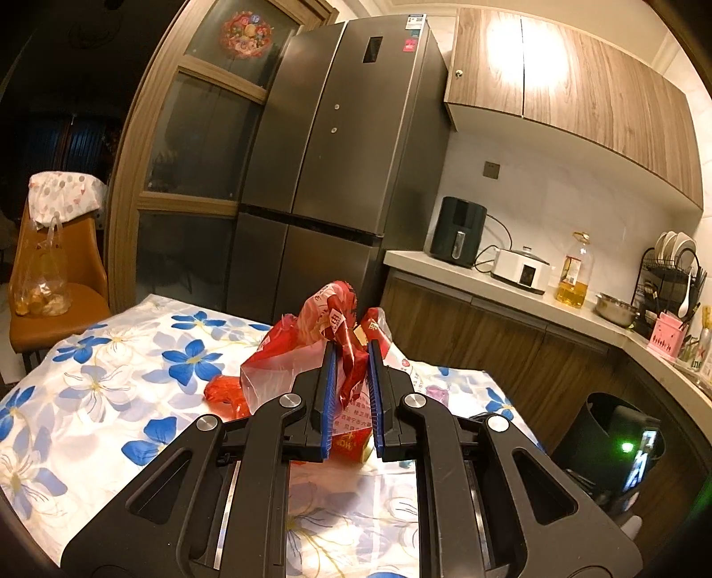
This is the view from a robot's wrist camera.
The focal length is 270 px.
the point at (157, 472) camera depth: 4.1 cm
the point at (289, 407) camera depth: 7.3 cm
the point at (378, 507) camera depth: 18.5 cm
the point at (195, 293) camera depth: 116.8 cm
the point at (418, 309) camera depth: 94.4 cm
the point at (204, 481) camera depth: 4.4 cm
